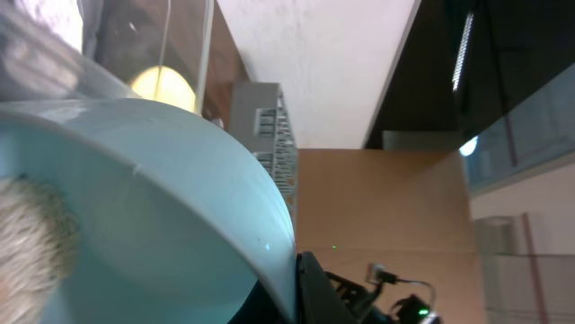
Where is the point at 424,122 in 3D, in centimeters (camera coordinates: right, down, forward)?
(49.9, -14.7, 108.0)

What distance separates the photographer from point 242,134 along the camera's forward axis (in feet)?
1.934

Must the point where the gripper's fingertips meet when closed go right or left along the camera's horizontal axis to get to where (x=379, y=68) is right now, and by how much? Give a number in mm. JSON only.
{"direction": "right", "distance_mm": 220}

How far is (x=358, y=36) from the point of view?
603 mm

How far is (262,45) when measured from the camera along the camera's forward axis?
635 millimetres

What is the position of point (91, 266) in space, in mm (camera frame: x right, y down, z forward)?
(-81, 43, 118)

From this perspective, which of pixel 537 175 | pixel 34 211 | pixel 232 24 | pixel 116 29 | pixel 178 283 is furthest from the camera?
pixel 537 175

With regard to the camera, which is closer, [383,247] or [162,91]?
[162,91]

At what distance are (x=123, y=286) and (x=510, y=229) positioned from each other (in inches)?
116.71

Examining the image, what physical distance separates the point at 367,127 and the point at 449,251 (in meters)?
0.571

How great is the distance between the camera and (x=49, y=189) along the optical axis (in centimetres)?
10.3

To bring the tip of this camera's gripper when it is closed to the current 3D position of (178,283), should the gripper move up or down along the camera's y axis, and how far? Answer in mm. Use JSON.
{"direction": "down", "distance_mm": 20}

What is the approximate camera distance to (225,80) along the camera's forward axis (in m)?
0.575

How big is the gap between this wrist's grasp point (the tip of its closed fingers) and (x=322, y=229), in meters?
1.103

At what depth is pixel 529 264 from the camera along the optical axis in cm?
221.7

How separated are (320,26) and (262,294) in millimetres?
595

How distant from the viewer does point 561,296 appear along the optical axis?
199.5cm

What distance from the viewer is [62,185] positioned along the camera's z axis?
0.105 meters

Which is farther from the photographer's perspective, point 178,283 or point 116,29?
point 116,29

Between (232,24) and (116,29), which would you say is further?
(232,24)

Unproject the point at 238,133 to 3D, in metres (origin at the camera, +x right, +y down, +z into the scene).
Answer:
(-0.104, -0.058, 0.591)

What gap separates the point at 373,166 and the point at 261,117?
2.423 ft

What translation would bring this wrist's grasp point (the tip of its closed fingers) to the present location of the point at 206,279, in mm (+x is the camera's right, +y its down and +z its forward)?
(-36, 18, 34)

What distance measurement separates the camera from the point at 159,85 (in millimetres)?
317

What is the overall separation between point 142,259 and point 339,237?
1.090 meters

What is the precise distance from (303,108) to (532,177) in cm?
214.2

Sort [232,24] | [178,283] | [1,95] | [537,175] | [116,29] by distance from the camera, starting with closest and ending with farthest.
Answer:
[178,283] → [1,95] → [116,29] → [232,24] → [537,175]
